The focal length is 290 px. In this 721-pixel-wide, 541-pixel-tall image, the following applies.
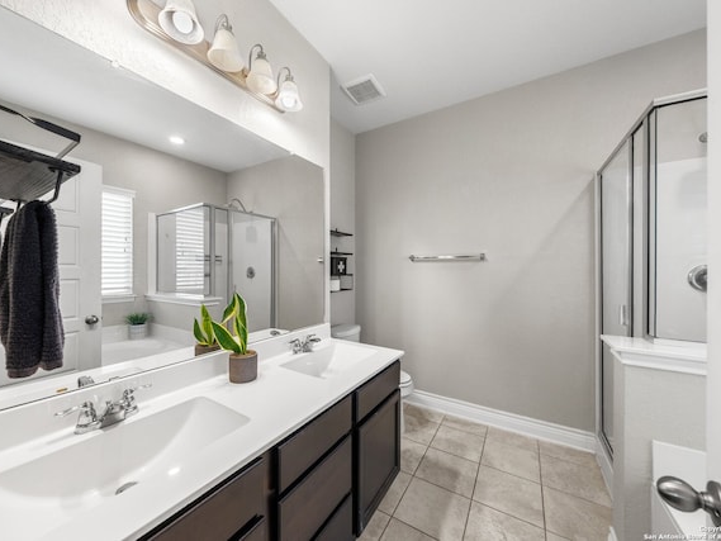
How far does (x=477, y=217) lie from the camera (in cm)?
235

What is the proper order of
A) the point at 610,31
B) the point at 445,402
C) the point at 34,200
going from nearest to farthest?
the point at 34,200 < the point at 610,31 < the point at 445,402

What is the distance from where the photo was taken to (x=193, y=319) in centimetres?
118

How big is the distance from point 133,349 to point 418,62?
2298 millimetres

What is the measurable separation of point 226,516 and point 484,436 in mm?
2050

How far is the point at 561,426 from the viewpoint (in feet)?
6.88

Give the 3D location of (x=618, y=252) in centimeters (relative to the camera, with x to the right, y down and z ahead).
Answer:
(145, -10, 170)

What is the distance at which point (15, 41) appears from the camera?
740mm

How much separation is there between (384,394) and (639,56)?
2563 millimetres

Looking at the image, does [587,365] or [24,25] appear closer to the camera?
[24,25]

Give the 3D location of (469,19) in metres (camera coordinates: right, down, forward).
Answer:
(0.61, -1.42, 1.66)

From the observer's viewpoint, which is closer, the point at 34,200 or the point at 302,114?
the point at 34,200

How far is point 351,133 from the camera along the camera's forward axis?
287 cm

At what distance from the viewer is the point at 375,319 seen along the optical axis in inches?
110

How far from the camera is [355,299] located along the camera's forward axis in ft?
9.48

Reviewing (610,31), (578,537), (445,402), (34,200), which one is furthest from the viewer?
(445,402)

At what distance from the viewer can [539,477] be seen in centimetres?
177

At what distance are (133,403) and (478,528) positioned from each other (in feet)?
5.27

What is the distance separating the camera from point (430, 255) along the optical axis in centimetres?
254

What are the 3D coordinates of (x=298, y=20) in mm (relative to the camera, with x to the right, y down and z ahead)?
(-360, -1422, 1621)

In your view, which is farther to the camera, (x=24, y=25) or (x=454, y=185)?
(x=454, y=185)

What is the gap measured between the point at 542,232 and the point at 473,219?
0.48 metres

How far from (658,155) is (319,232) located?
177 cm
